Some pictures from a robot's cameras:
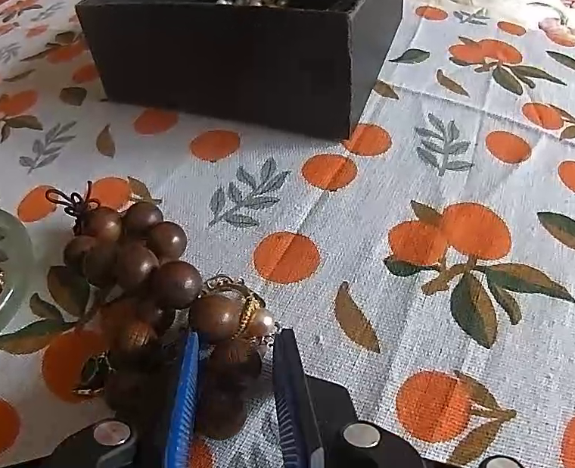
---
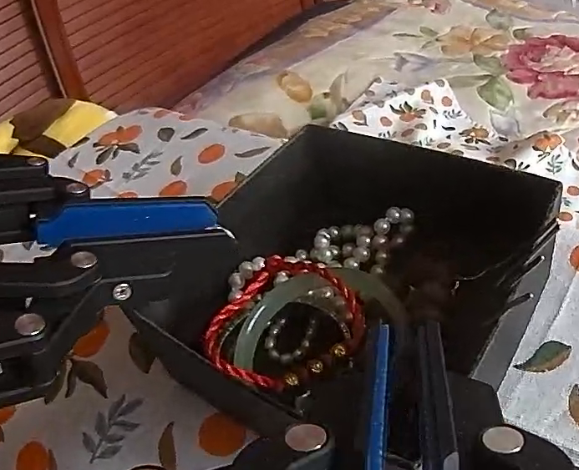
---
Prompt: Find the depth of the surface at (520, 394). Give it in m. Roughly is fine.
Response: It's about 0.18m away.

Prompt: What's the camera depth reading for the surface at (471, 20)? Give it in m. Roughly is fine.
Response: Roughly 1.09m from the viewpoint.

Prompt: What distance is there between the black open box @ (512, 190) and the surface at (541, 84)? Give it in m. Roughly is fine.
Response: Roughly 0.81m in a straight line.

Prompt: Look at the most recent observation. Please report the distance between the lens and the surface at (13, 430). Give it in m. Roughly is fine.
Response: 0.22m from the camera.

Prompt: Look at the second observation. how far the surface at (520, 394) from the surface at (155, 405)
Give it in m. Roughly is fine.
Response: Estimated: 0.16m.

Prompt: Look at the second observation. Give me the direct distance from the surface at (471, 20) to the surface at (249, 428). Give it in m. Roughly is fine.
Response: Approximately 1.16m.

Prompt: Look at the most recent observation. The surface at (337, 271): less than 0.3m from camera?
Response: yep

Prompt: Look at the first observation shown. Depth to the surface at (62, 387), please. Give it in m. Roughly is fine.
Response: 0.13m, roughly.

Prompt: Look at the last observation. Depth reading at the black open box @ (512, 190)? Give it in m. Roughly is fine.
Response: The depth is 0.19m.

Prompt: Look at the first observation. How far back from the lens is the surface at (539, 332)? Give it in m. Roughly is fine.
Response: Roughly 0.13m.

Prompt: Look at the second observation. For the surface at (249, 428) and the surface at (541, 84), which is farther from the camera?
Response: The surface at (541, 84) is the farther one.

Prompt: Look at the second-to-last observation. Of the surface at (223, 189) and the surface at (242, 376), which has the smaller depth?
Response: The surface at (242, 376), I think.

